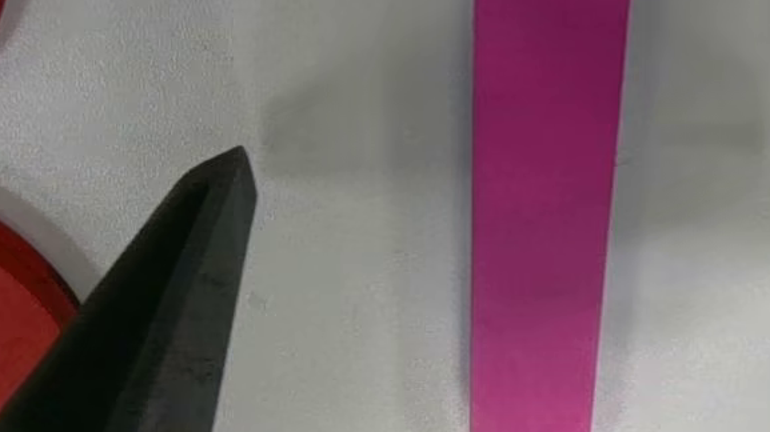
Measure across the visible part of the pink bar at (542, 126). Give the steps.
True size ≈ 2.0 cm
Edge pixels: (473, 125), (618, 128)
Size in pixels = √((618 - 473)² + (128 - 125)²) = 145 px
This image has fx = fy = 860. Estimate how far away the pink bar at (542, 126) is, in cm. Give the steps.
Depth = focal length · true size / size in pixels = 860 · 2.0 / 145 = 11.9 cm
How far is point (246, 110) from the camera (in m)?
0.127
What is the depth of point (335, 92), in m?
0.127
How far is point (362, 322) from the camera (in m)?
0.145
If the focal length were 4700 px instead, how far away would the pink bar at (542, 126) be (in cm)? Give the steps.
Depth = focal length · true size / size in pixels = 4700 · 2.0 / 145 = 64.8 cm
